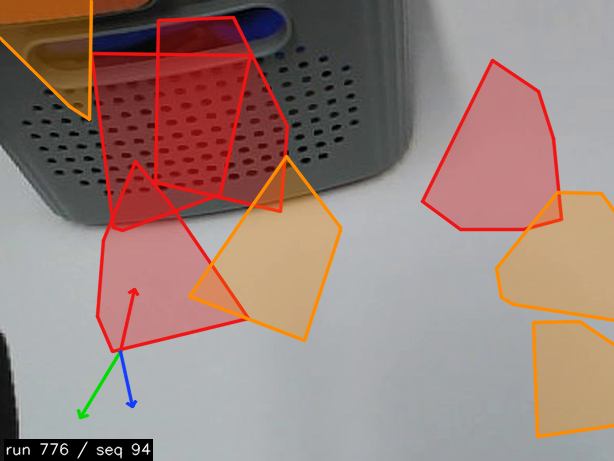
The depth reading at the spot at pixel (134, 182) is 0.439 metres.
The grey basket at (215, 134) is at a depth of 0.414 metres.
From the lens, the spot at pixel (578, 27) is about 0.531 metres away.
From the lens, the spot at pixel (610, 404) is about 0.383 metres away.
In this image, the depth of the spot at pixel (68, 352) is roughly 0.450 metres.
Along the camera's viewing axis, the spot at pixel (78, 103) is 0.385 metres out.
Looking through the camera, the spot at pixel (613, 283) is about 0.419 metres away.
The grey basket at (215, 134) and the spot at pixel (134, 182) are 0.050 metres apart.
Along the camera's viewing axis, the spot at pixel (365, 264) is 0.453 metres out.
